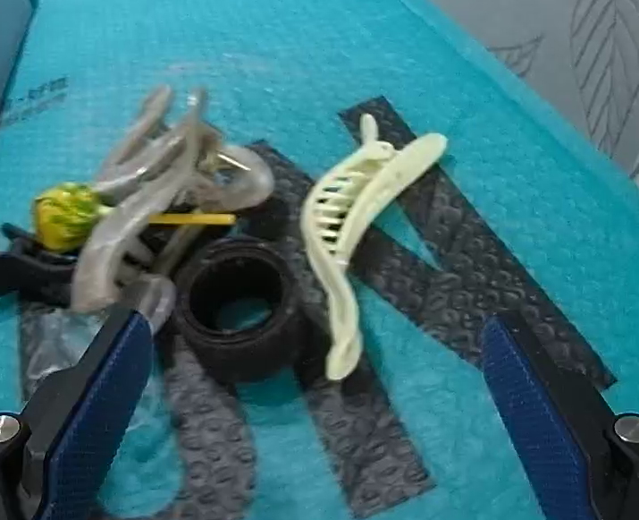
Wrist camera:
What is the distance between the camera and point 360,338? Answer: 17.3 cm
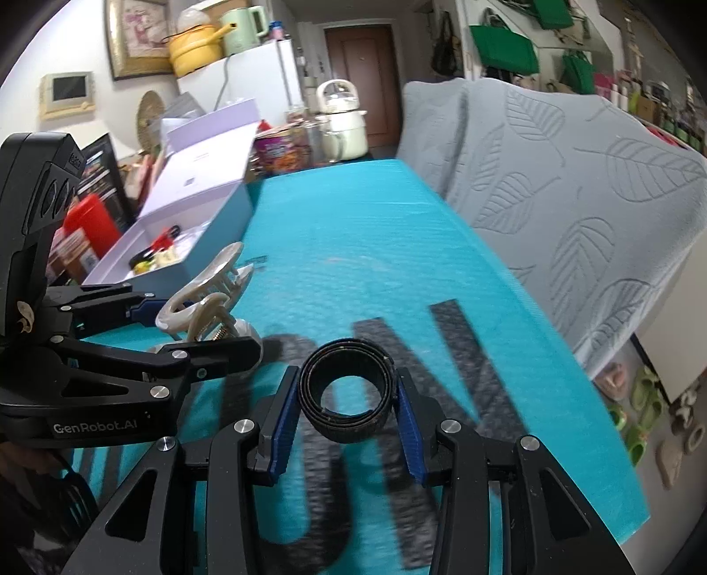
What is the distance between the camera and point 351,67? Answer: 264.7 cm
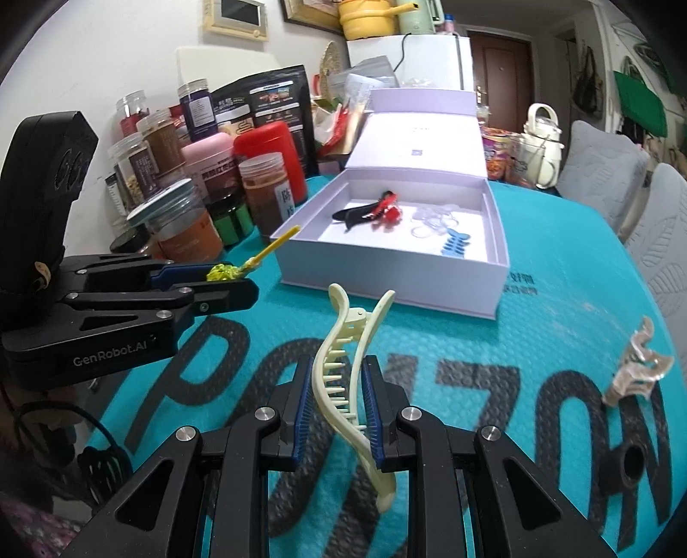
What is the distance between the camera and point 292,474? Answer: 14.0 cm
